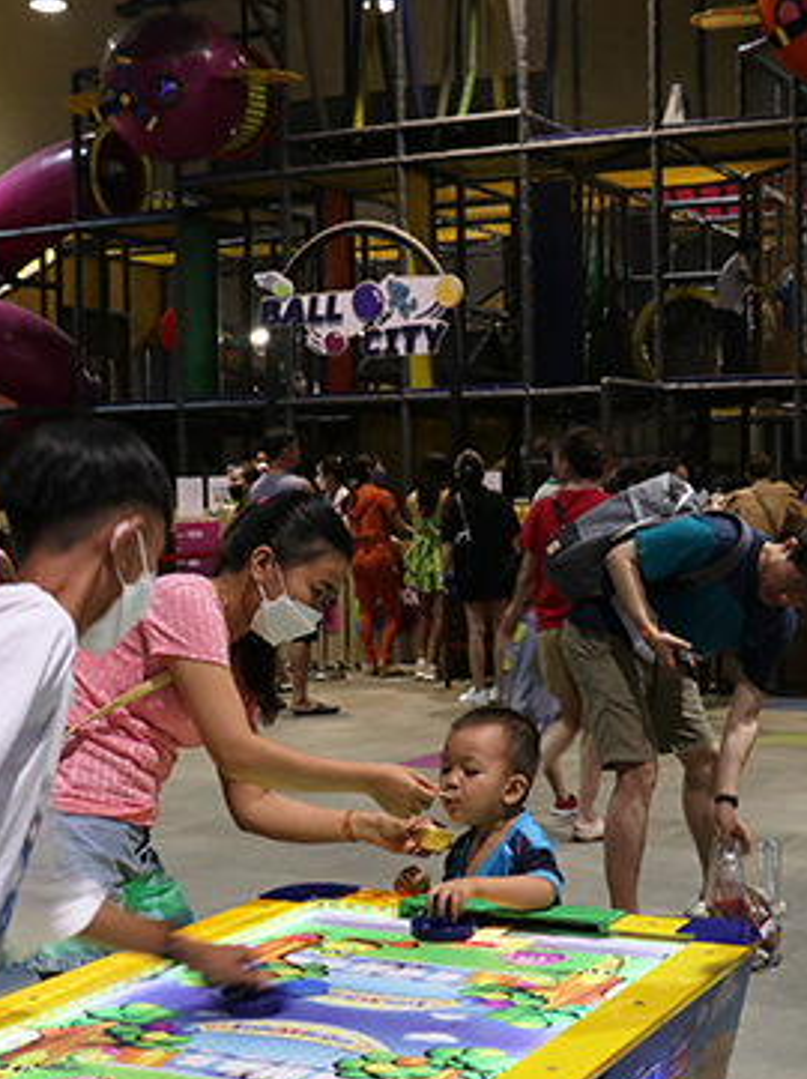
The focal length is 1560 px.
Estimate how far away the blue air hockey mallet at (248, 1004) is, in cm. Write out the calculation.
Endpoints: (219, 1001), (286, 1002)
Real span ≈ 8.6 cm
Span in pixels = sqrt((286 - 219)^2 + (1002 - 1001)^2) = 67 px
Depth = focal length * real span / span in pixels = 1560 * 8.6 / 67 = 200.2 cm
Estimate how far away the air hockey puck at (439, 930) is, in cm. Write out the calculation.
Endpoints: (411, 927), (474, 931)
Real span ≈ 9.5 cm
Span in pixels = sqrt((474 - 411)^2 + (931 - 927)^2) = 63 px
Depth = focal length * real span / span in pixels = 1560 * 9.5 / 63 = 235.2 cm
